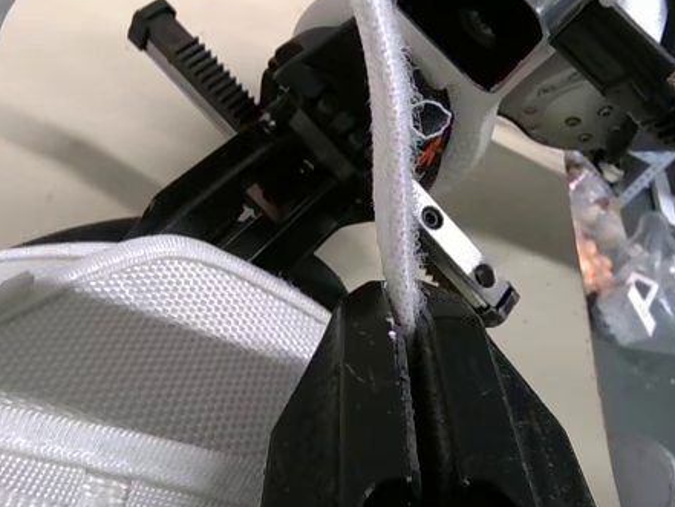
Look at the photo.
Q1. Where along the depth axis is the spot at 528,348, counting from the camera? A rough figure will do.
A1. 0.22 meters

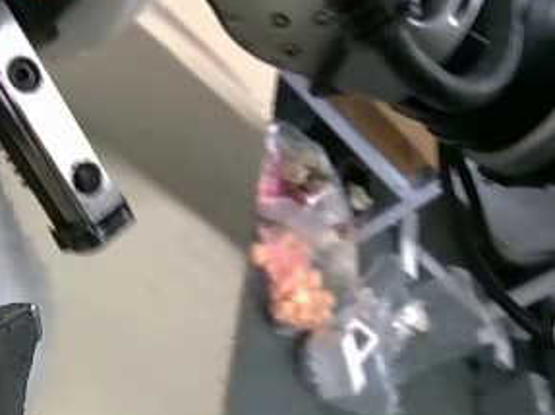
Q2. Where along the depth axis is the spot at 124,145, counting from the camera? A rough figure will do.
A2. 0.23 meters

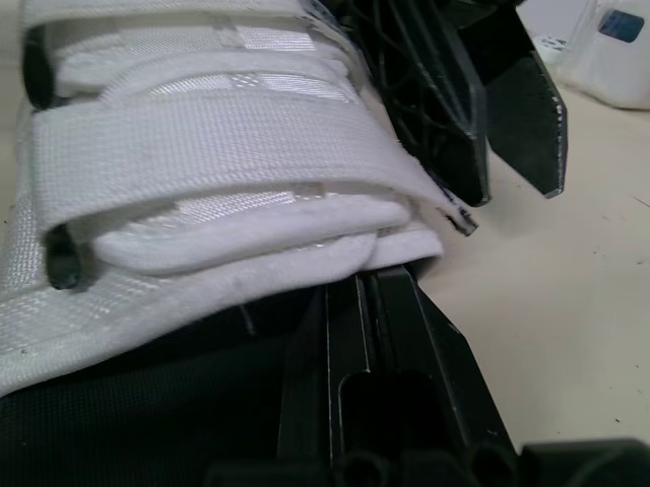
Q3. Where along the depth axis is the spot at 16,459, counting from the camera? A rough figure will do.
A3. 0.07 meters

